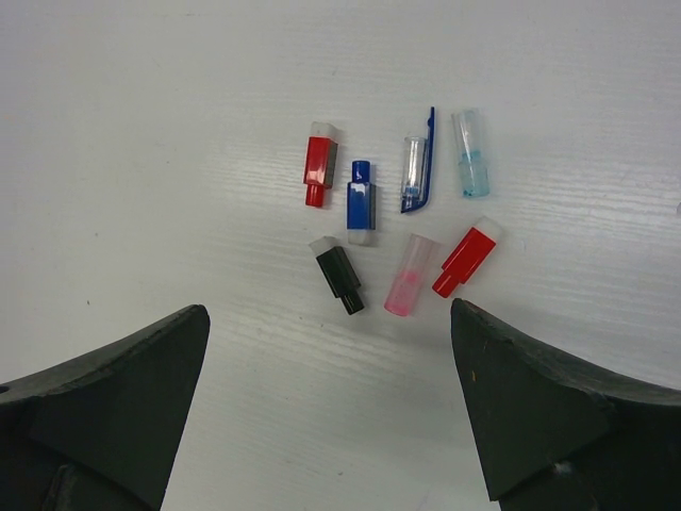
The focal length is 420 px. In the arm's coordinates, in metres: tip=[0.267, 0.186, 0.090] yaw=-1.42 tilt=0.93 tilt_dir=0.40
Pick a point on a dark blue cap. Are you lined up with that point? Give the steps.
Dark blue cap: at (360, 167)
Going straight down, the gripper lands at: (371, 299)
Offset right in the picture ≈ -0.002 m
Offset up in the picture ≈ 0.063 m
Picture right, in the arm's axes = (cos(yaw), sin(yaw)) = (cos(-1.42), sin(-1.42)) = (0.150, -0.989)
Picture up, in the arm's axes = (-sin(yaw), cos(yaw)) = (0.989, 0.150)
Move = offset right × picture right + offset up × picture up = -0.002 × (0.150, -0.989) + 0.063 × (0.989, 0.150) = (0.062, 0.011) m
Target = tip + move = (0.267, 0.186) + (0.062, 0.011) = (0.329, 0.197) m
Length of the move = √(0.062² + 0.011²) = 0.063 m
Lined up (within 0.02 m)? 0.063 ≥ 0.02, so no
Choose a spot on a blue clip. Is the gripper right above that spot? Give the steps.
Blue clip: at (412, 202)
Going straight down, the gripper lands at: (371, 299)
Offset right in the picture ≈ 0.022 m
Offset up in the picture ≈ 0.046 m
Picture right, in the arm's axes = (cos(yaw), sin(yaw)) = (cos(-1.42), sin(-1.42)) = (0.150, -0.989)
Picture up, in the arm's axes = (-sin(yaw), cos(yaw)) = (0.989, 0.150)
Move = offset right × picture right + offset up × picture up = 0.022 × (0.150, -0.989) + 0.046 × (0.989, 0.150) = (0.049, -0.015) m
Target = tip + move = (0.267, 0.186) + (0.049, -0.015) = (0.316, 0.171) m
Length of the move = √(0.049² + (-0.015)²) = 0.051 m
Lined up (within 0.02 m)? 0.051 ≥ 0.02, so no
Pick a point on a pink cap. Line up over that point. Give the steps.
Pink cap: at (402, 295)
Going straight down, the gripper lands at: (371, 299)
Offset right in the picture ≈ 0.018 m
Offset up in the picture ≈ 0.002 m
Picture right, in the arm's axes = (cos(yaw), sin(yaw)) = (cos(-1.42), sin(-1.42)) = (0.150, -0.989)
Picture up, in the arm's axes = (-sin(yaw), cos(yaw)) = (0.989, 0.150)
Move = offset right × picture right + offset up × picture up = 0.018 × (0.150, -0.989) + 0.002 × (0.989, 0.150) = (0.005, -0.018) m
Target = tip + move = (0.267, 0.186) + (0.005, -0.018) = (0.272, 0.168) m
Length of the move = √(0.005² + (-0.018)²) = 0.019 m
Lined up before the move (within 0.02 m)? 0.019 < 0.02, so yes
